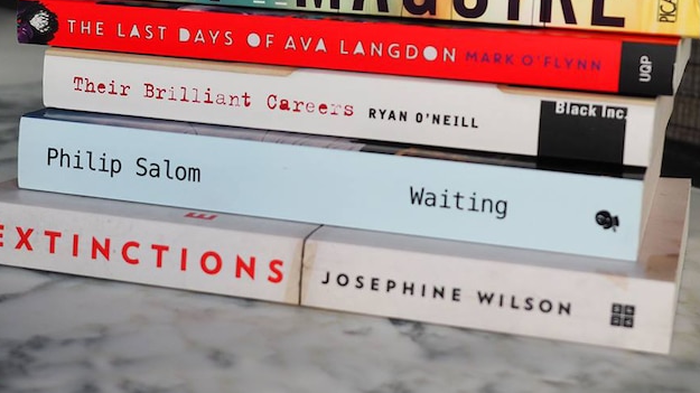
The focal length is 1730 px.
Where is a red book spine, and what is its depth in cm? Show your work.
Position in the image: (357, 44)
Edges: (17, 17), (680, 66)
Size in the image = √((680 − 17)² + (66 − 17)²) = 665 px
Real size ≈ 21.9 cm
Depth = focal length × real size ÷ size in the image = 1730 × 21.9 ÷ 665 = 57.0 cm
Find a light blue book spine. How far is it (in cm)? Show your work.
Position in the image: (327, 181)
Edges: (22, 146), (641, 222)
Size in the image = √((641 − 22)² + (222 − 146)²) = 624 px
Real size ≈ 20.5 cm
Depth = focal length × real size ÷ size in the image = 1730 × 20.5 ÷ 624 = 56.8 cm
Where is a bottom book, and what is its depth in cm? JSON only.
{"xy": [345, 262], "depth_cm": 55.6}
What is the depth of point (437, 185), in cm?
56.0
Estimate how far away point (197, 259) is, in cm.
57.1
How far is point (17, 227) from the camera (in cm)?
58.8
